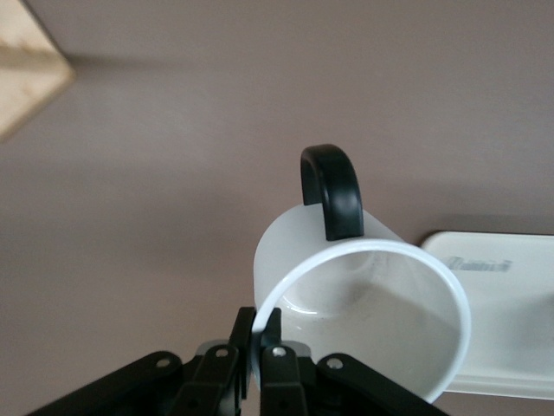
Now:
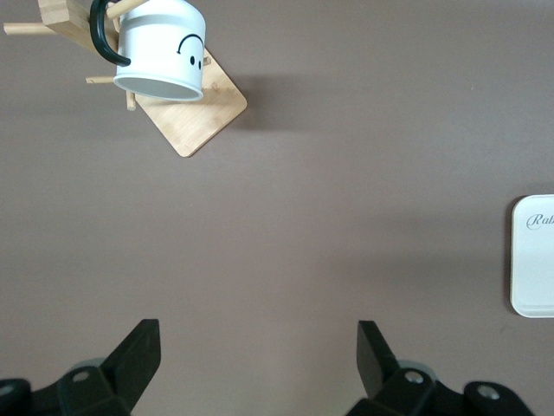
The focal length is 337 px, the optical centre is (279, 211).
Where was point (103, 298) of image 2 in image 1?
out of view
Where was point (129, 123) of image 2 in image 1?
out of view
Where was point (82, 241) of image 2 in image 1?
out of view
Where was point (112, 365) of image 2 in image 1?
on the gripper
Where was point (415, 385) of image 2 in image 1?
on the gripper
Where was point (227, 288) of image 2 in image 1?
[50, 316]
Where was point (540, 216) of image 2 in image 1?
[459, 260]
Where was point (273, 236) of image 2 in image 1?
[107, 255]
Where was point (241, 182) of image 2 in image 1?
[66, 180]
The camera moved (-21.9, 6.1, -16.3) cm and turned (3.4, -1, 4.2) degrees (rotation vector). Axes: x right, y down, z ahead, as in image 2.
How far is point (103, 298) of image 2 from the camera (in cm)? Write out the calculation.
Match in image 1: out of view, so can't triangulate
Estimated depth ~ 68.1 cm
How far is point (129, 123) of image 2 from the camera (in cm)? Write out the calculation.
Match in image 1: out of view, so can't triangulate
Estimated depth ~ 64.0 cm
